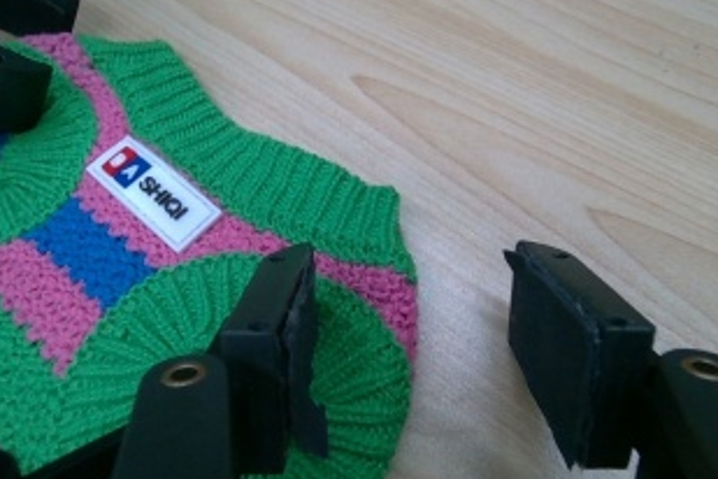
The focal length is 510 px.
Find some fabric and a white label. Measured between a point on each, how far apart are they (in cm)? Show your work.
Fabric: pixel (42, 298), depth ≈ 9.8 cm
White label: pixel (142, 182), depth ≈ 11.2 cm
Offset across the image ≈ 2.8 cm
Depth offset = 11.2 − 9.8 = 1.4 cm
Straight-line distance = √(offset across the image² + depth offset²) = √(2.8² + 1.4²) = 3.1 cm
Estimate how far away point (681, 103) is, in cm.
13.9
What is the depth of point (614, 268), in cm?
11.7
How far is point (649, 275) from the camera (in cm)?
11.6
